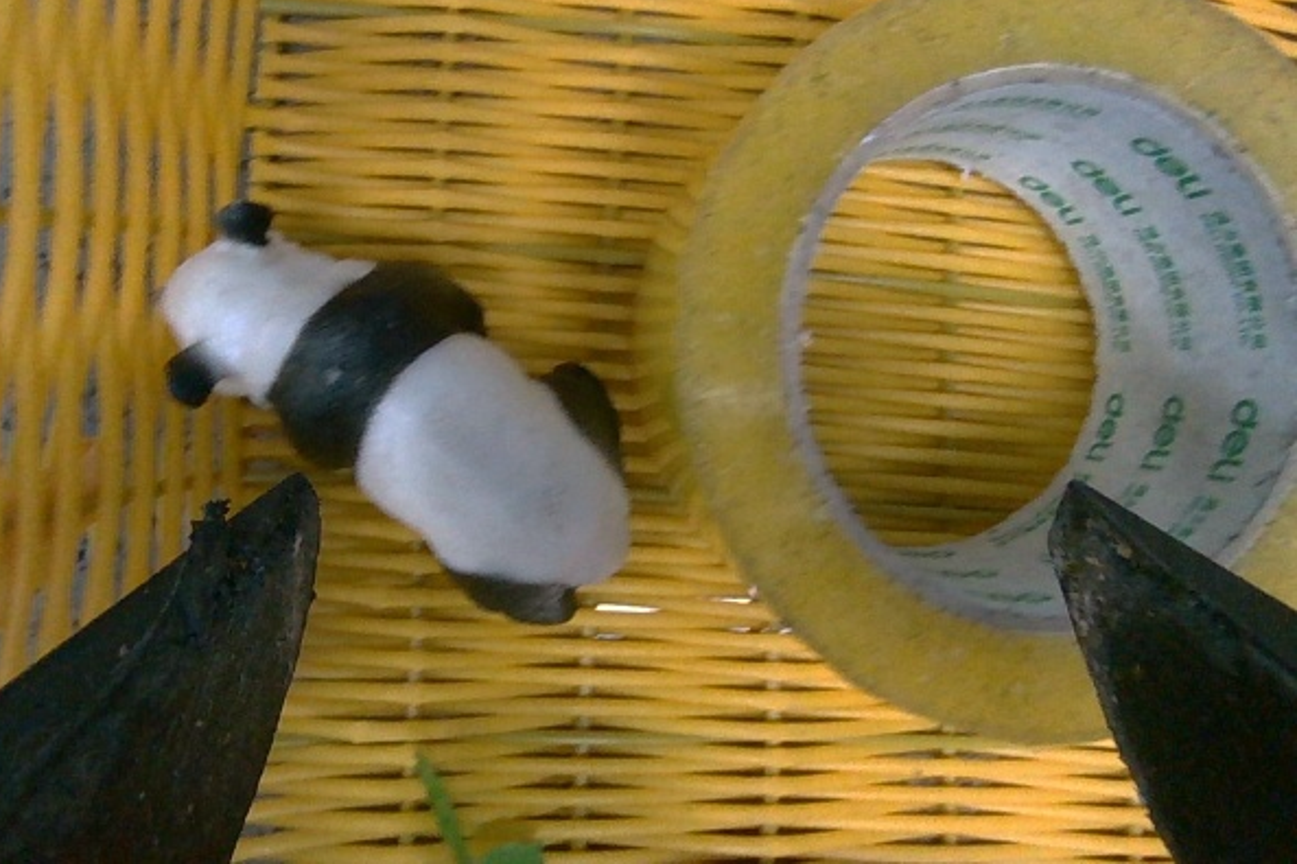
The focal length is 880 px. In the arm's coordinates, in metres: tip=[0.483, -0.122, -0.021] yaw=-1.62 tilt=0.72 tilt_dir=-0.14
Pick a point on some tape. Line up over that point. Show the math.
Tape: pixel (1094, 88)
Where the gripper would land: (643, 513)
Offset right in the picture: about 0.062 m
Offset up in the picture: about 0.061 m
Picture right, in the arm's axes = (cos(yaw), sin(yaw)) = (cos(-1.62), sin(-1.62)) = (-0.049, -0.999)
Picture up, in the arm's axes = (-sin(yaw), cos(yaw)) = (0.999, -0.049)
Move = offset right * picture right + offset up * picture up = 0.062 * (-0.049, -0.999) + 0.061 * (0.999, -0.049) = (0.058, -0.065) m
Goal = tip + move = (0.483, -0.122) + (0.058, -0.065) = (0.541, -0.187) m
Length of the move = sqrt(0.058^2 + (-0.065)^2) = 0.087 m
Lined up before moving (within 0.02 m)? 0.087 >= 0.02, so no
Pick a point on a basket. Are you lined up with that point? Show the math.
Basket: pixel (482, 55)
Where the gripper would land: (643, 513)
Offset right in the picture: about -0.028 m
Offset up in the picture: about 0.085 m
Picture right, in the arm's axes = (cos(yaw), sin(yaw)) = (cos(-1.62), sin(-1.62)) = (-0.049, -0.999)
Picture up, in the arm's axes = (-sin(yaw), cos(yaw)) = (0.999, -0.049)
Move = offset right * picture right + offset up * picture up = -0.028 * (-0.049, -0.999) + 0.085 * (0.999, -0.049) = (0.086, 0.024) m
Goal = tip + move = (0.483, -0.122) + (0.086, 0.024) = (0.569, -0.098) m
Length of the move = sqrt(0.086^2 + 0.024^2) = 0.089 m
Lined up (within 0.02 m)? 0.089 >= 0.02, so no
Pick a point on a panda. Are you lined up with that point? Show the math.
Panda: pixel (381, 372)
Where the gripper would land: (643, 513)
Offset right in the picture: about -0.038 m
Offset up in the picture: about 0.018 m
Picture right, in the arm's axes = (cos(yaw), sin(yaw)) = (cos(-1.62), sin(-1.62)) = (-0.049, -0.999)
Picture up, in the arm's axes = (-sin(yaw), cos(yaw)) = (0.999, -0.049)
Move = offset right * picture right + offset up * picture up = -0.038 * (-0.049, -0.999) + 0.018 * (0.999, -0.049) = (0.020, 0.037) m
Goal = tip + move = (0.483, -0.122) + (0.020, 0.037) = (0.503, -0.085) m
Length of the move = sqrt(0.020^2 + 0.037^2) = 0.042 m
Lined up (within 0.02 m)? 0.042 >= 0.02, so no
